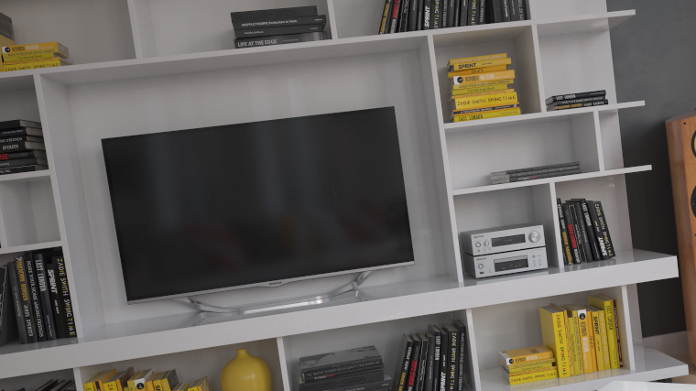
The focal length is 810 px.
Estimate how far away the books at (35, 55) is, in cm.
293.9
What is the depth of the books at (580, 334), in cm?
323.9
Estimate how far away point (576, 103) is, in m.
3.23
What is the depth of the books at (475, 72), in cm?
323.1
